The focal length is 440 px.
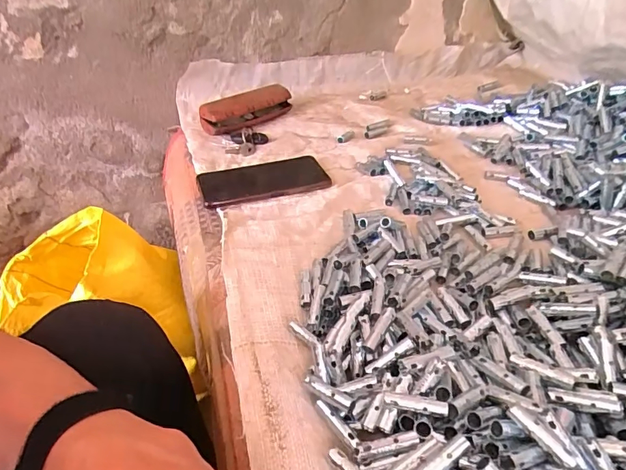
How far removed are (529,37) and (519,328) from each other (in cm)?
69.3

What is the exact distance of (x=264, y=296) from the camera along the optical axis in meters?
0.392

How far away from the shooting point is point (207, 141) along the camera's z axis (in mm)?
672

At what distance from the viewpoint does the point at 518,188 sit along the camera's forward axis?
57.5cm

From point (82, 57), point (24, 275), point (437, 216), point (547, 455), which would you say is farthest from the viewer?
point (82, 57)

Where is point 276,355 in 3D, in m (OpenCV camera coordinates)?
(-0.030, 0.095, 0.346)

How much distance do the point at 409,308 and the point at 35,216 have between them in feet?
2.430

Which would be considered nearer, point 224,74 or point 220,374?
point 220,374

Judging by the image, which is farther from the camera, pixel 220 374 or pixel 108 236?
pixel 108 236

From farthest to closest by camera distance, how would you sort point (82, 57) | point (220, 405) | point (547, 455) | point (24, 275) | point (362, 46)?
point (362, 46), point (82, 57), point (24, 275), point (220, 405), point (547, 455)

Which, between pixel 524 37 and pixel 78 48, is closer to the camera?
pixel 78 48

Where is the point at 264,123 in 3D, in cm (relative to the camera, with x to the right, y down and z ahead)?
(-8.1, -18.3, 71.6)

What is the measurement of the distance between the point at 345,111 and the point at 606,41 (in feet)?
1.232

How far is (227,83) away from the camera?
766mm

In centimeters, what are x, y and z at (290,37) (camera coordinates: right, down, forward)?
(-4.0, -33.9, 75.6)

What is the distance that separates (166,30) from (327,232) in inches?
17.39

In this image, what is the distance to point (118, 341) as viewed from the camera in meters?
0.365

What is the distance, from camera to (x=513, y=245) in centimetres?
47.9

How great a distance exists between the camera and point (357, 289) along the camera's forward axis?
1.306 feet

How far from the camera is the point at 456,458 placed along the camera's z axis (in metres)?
0.271

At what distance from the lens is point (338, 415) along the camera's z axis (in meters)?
0.315

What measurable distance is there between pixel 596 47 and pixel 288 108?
1.520 feet

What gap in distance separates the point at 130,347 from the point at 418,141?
19.60 inches
